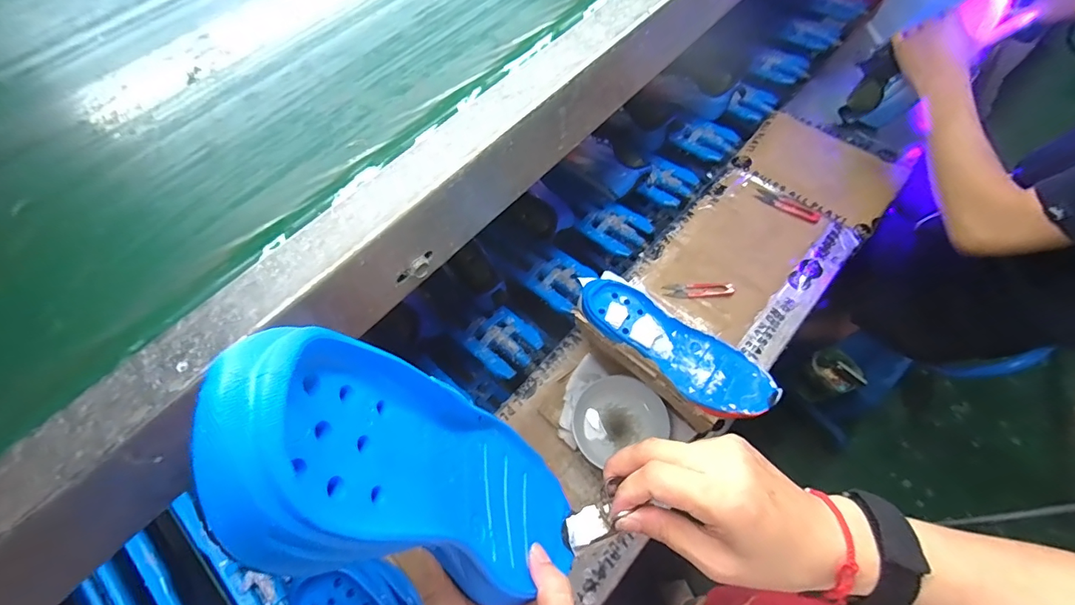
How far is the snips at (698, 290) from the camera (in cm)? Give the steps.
Opposite edges: (663, 293), (735, 288)
True size across the line of sight ≈ 10.5 cm
Apparent size = √((735 - 663)² + (293 - 288)²) = 72 px
Focal length ≈ 450 px
Depth = focal length × true size / apparent size = 450 × 10.5 / 72 = 65.6 cm
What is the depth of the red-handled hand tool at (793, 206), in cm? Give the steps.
Opposite edges: (757, 191), (820, 220)
True size across the line of sight ≈ 11.3 cm
Apparent size = √((820 - 757)² + (220 - 191)²) = 69 px
Depth = focal length × true size / apparent size = 450 × 11.3 / 69 = 73.7 cm
